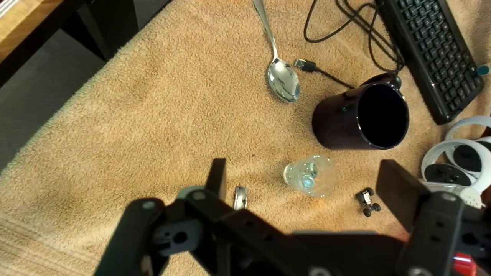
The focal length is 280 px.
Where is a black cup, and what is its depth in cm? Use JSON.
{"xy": [369, 125], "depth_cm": 40.4}
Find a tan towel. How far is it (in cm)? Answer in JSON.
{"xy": [176, 107], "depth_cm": 34.9}
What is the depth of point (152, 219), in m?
0.10
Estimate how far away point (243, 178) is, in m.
0.37
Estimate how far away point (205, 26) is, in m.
0.36
